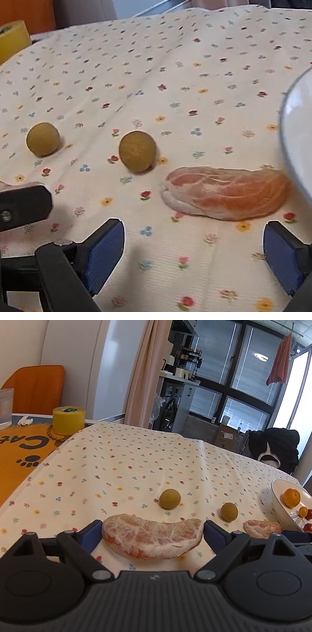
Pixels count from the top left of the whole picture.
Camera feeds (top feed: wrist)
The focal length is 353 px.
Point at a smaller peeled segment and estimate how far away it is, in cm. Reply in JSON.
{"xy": [227, 192], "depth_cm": 17.8}
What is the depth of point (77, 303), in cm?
6.4
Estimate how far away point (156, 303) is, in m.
0.156
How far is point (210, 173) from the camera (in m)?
0.194
